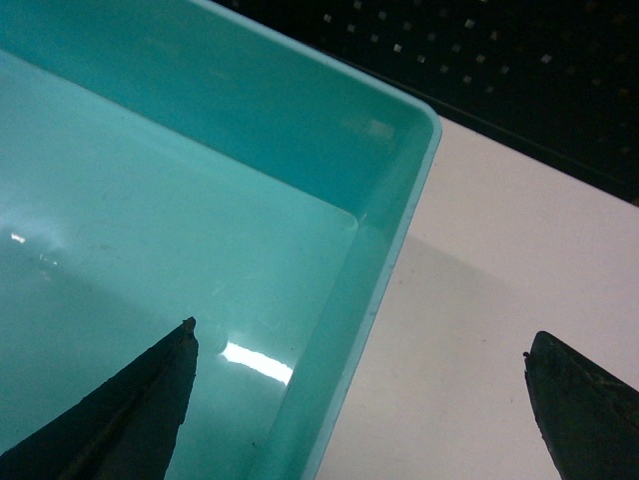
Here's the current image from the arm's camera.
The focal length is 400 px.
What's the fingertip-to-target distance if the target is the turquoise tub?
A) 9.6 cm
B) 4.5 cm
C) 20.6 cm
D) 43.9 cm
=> C
